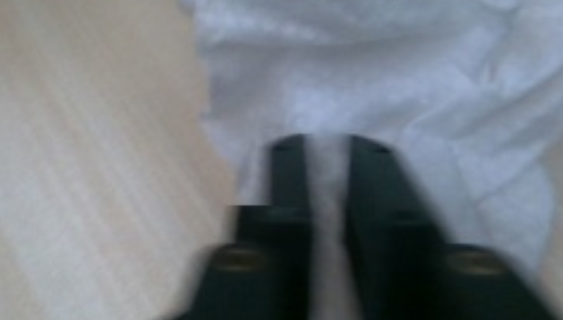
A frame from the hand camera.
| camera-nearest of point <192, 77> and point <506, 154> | point <506, 154> |
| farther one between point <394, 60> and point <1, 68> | point <1, 68> |
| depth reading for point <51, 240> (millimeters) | 129 |
